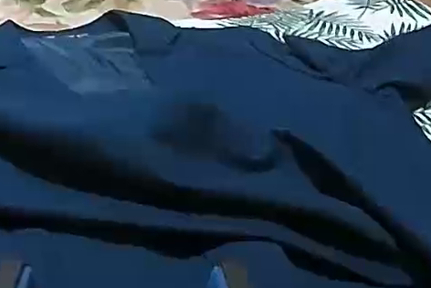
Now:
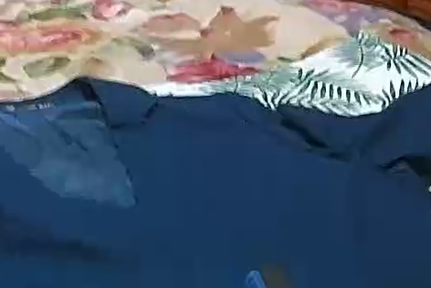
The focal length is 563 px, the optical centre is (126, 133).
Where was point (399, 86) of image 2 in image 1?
[399, 27]
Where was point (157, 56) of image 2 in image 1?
out of view
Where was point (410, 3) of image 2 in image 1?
out of view
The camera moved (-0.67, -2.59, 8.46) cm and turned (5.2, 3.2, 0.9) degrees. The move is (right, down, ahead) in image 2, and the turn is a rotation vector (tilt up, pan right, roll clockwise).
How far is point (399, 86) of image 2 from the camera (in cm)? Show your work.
Match in image 1: (399, 27)
Lens distortion: too large to triangulate
Estimated depth ≈ 61.9 cm
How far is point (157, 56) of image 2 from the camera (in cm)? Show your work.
Match in image 1: out of view, so can't triangulate
Estimated depth ≈ 77.1 cm
